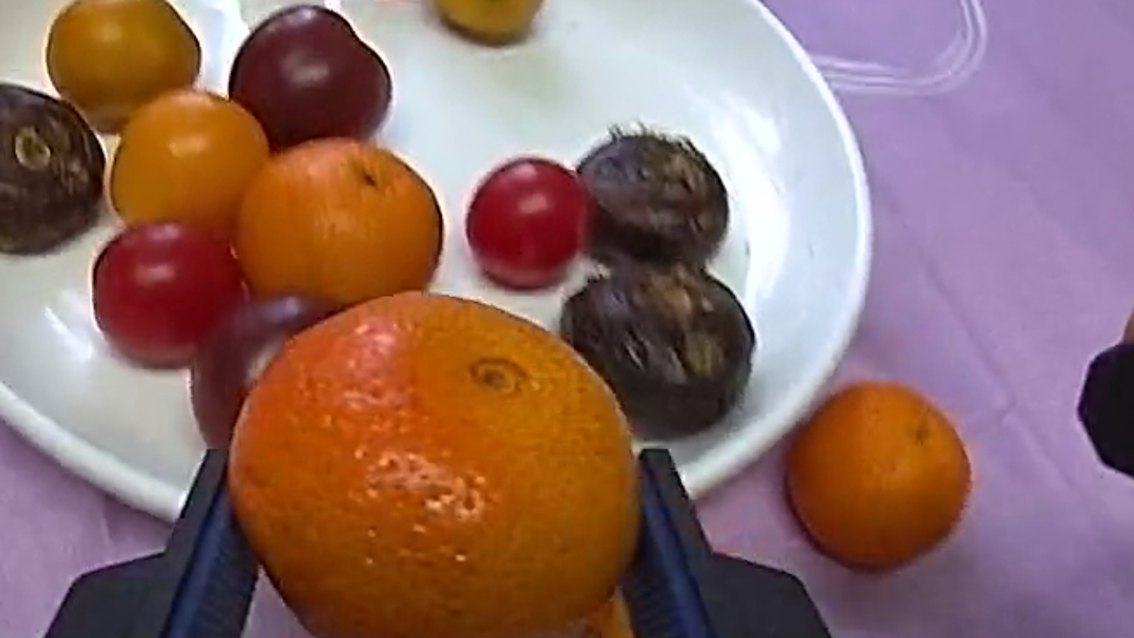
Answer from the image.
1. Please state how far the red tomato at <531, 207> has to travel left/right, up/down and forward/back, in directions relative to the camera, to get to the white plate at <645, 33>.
Right by 4.5 centimeters, up by 5.7 centimeters and forward by 8.6 centimeters.
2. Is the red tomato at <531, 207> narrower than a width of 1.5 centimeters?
No.
